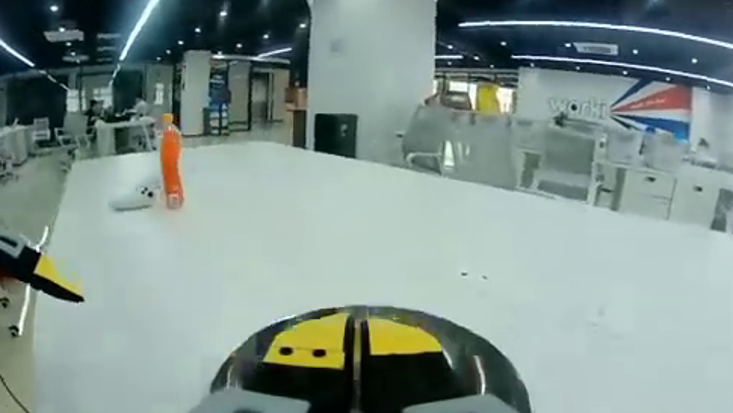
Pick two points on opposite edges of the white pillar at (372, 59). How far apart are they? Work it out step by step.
Actual size ≈ 140.3 cm
Edges: (308, 56), (432, 63)
Apparent size = sqrt((432 - 308)^2 + (63 - 56)^2) = 124 px
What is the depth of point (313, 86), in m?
3.468
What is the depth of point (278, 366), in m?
0.068
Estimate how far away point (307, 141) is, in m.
3.502
